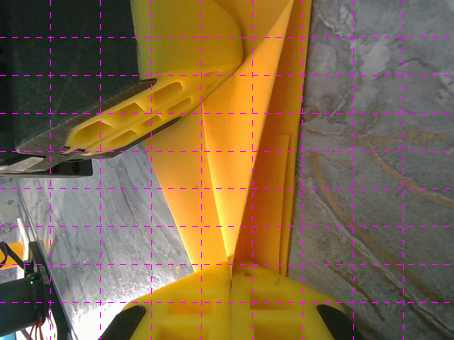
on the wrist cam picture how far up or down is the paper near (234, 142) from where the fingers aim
40 mm up
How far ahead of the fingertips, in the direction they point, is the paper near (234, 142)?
22 mm
